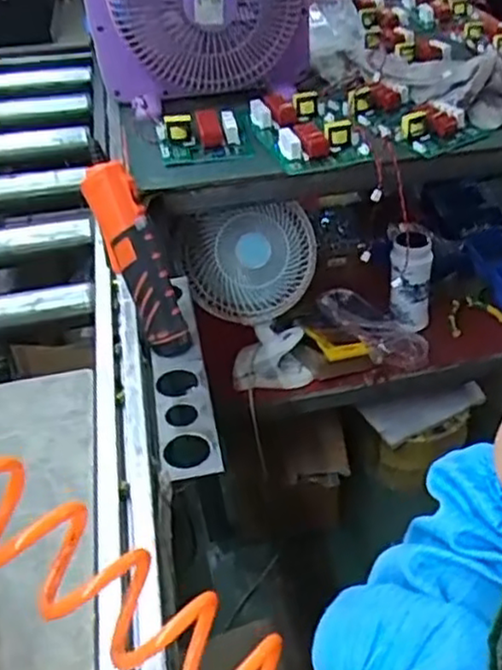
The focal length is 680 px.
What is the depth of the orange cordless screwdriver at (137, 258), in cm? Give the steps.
Edges: (99, 163), (174, 355)
Actual span across the view ≈ 20.4 cm
Span in the image = √((174 - 99)² + (355 - 163)²) = 206 px
Distance from the camera = focal length × actual span / span in the image = 680 × 20.4 / 206 = 67.3 cm
